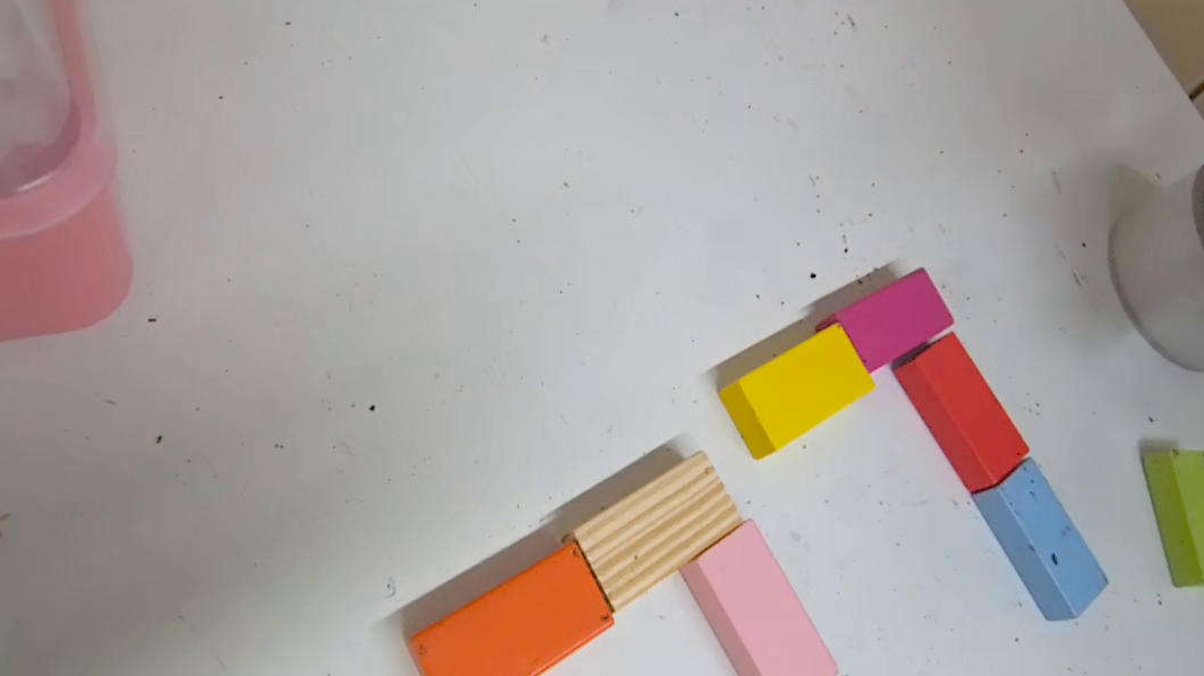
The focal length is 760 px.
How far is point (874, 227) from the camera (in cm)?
36.1
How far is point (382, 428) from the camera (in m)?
0.254
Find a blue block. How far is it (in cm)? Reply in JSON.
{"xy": [1025, 516], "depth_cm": 32.4}
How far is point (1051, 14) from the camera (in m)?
0.464
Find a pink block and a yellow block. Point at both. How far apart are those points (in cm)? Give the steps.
Pink block: at (746, 596), depth ≈ 26.5 cm
Yellow block: at (792, 393), depth ≈ 29.7 cm
Gap across the image ≈ 7.2 cm
Depth gap = 29.7 - 26.5 = 3.2 cm
Total distance = √(gap across the image² + depth gap²) = √(7.2² + 3.2²) = 7.9 cm
